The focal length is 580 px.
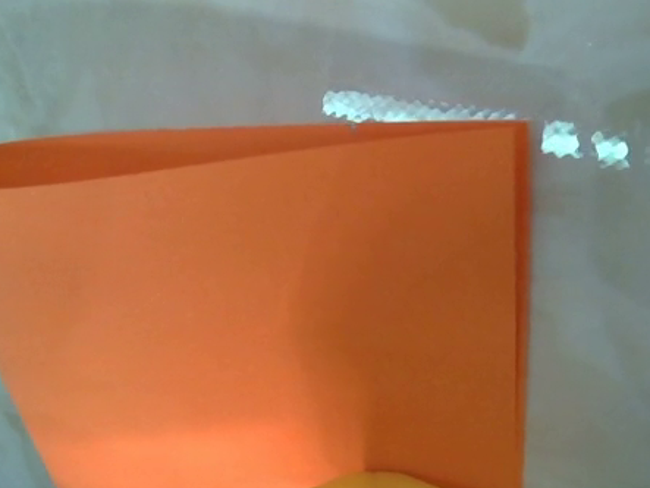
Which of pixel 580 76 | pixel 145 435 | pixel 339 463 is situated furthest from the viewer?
pixel 145 435

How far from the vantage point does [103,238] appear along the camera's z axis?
101mm

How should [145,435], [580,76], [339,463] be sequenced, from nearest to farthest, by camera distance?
[580,76] → [339,463] → [145,435]

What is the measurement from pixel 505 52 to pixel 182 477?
0.310ft

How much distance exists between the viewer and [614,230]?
0.208ft

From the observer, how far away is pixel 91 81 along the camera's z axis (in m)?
0.102

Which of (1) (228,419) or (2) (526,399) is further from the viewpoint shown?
(1) (228,419)

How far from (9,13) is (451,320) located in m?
0.095

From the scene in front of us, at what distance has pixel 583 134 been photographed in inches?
2.48

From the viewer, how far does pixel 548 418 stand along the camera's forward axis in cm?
7.3

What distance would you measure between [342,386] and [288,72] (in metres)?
0.046

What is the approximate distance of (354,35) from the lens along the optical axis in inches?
2.96

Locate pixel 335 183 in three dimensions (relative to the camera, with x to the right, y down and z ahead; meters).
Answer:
(0.002, -0.008, 0.078)

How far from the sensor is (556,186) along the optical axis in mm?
66

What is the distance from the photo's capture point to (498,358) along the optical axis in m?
0.073

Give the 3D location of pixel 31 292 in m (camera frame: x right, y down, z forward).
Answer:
(-0.055, 0.009, 0.113)

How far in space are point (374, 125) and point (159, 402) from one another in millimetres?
66

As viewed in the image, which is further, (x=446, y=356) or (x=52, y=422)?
(x=52, y=422)

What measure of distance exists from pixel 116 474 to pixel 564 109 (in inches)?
4.36

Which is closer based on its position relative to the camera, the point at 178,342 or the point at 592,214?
the point at 592,214

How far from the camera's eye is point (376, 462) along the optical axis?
0.087 meters

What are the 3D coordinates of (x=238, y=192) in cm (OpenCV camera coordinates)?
(-1.2, -0.7, 8.6)
